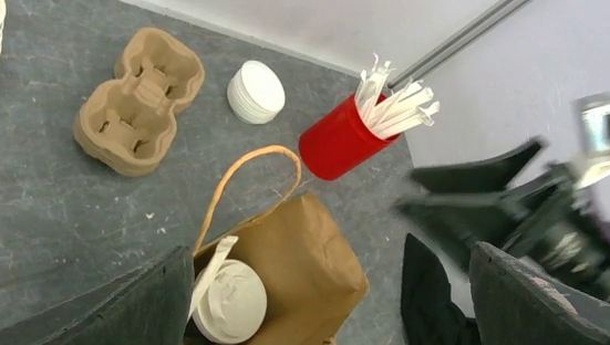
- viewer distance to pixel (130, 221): 620 mm
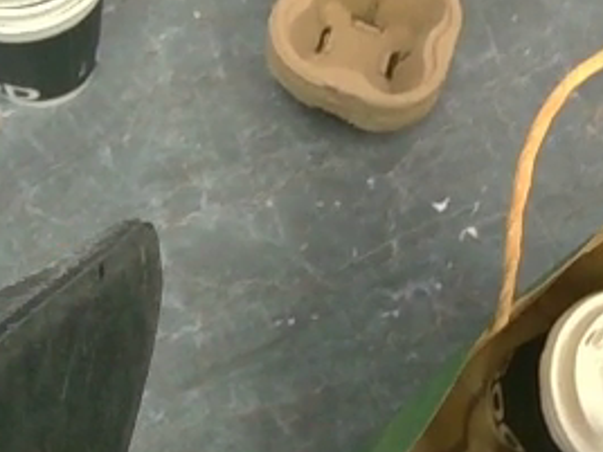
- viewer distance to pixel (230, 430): 545 mm
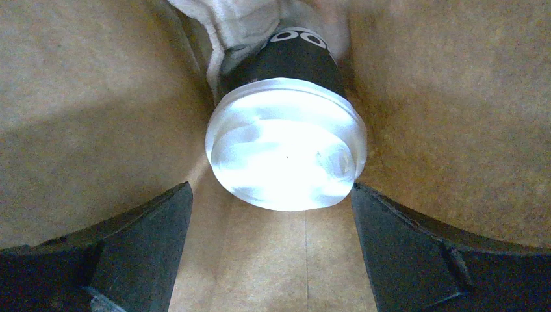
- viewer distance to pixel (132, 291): 86 mm
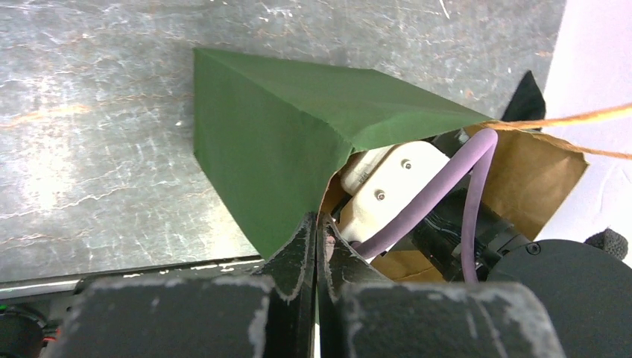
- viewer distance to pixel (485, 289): 34 mm
